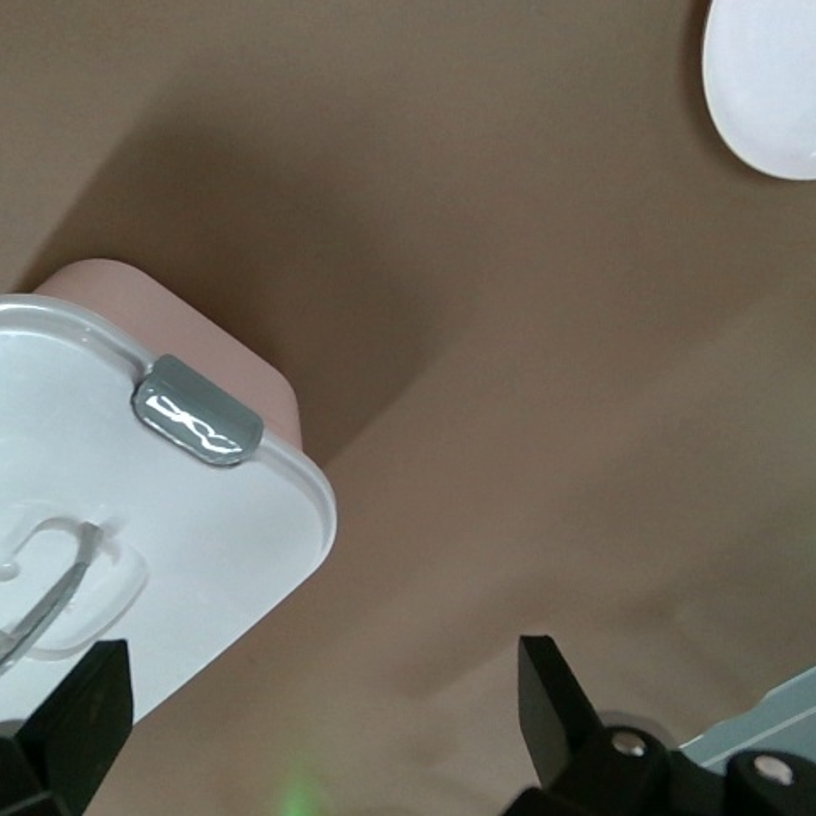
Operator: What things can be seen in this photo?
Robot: A pink container with a white lid and grey clip, part of a rounded white object, part of a pale blue-grey object, and black gripper fingers are in view.
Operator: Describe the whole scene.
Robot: A pink container with a white lid and a grey clip sits at the left on a plain brown surface, casting a soft shadow. Part of a smooth white rounded object shows in the top right corner, and part of a pale blue-grey object shows at the lower right. Black gripper fingers reach in from the bottom edge, with a faint green glow on the surface between them.
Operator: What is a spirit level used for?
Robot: It is used to check whether a surface is perfectly horizontal or vertical.
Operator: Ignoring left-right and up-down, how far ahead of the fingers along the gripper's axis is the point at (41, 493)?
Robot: 7.4 in from the fingertips.
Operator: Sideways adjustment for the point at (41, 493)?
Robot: 6.4 in to the left.
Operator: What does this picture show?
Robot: It shows a close view from a gripper's camera of a white-lidded pink container on a brown surface, with other objects partly visible at the edges.
